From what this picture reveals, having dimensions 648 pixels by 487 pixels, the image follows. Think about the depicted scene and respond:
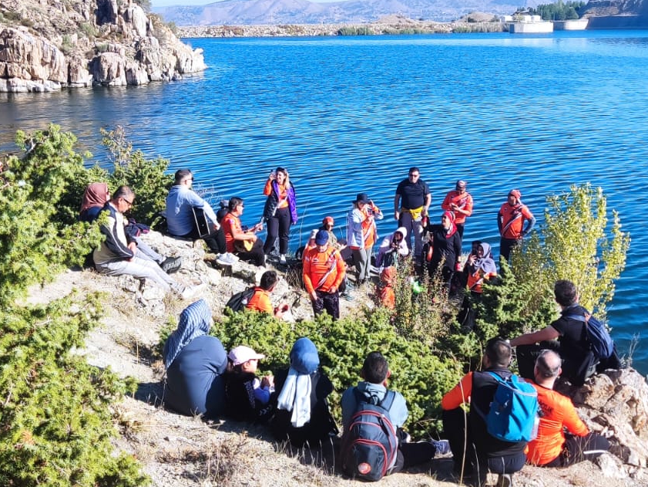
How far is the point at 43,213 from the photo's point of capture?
5.39m

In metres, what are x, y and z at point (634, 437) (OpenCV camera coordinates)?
(3.82, 2.37, 8.53)

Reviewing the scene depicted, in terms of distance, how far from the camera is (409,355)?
8.12 metres

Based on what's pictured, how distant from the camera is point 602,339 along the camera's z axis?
27.0 feet

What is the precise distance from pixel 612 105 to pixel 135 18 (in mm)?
49896

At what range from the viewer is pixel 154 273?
11.0 metres

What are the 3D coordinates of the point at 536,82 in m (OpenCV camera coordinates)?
(16.25, -12.32, 51.67)

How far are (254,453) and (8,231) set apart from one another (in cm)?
313

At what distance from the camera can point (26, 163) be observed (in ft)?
24.4

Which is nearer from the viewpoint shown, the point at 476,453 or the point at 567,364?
the point at 476,453

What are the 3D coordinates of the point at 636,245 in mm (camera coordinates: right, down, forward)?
(7866, 29, 17182)

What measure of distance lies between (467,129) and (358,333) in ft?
87.6

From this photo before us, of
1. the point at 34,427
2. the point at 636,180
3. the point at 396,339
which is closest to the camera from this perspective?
the point at 34,427

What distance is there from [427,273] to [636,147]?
19391 millimetres

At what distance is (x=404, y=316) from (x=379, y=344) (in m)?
3.16

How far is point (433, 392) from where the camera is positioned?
7.64 metres

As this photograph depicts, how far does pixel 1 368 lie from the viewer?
14.3ft

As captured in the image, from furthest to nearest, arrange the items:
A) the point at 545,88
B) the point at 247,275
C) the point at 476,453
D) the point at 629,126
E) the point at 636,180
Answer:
the point at 545,88 > the point at 629,126 > the point at 636,180 > the point at 247,275 > the point at 476,453

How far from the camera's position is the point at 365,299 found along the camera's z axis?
1248cm

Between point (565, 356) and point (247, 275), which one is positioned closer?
point (565, 356)

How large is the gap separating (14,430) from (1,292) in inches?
40.7

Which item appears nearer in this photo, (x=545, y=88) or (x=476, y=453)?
(x=476, y=453)

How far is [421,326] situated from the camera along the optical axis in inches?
424
